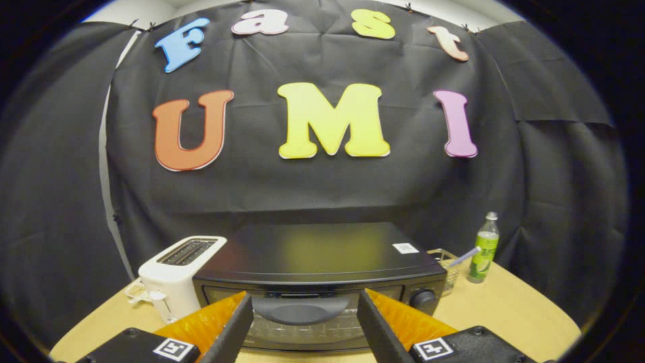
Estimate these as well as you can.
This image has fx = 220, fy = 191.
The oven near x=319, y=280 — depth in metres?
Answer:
0.220 m
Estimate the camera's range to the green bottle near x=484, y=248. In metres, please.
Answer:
0.409 m
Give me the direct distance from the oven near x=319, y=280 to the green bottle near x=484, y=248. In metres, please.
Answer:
0.443 m
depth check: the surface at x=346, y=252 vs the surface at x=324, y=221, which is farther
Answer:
The surface at x=324, y=221
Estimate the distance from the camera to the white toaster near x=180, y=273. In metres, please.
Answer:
0.261 m
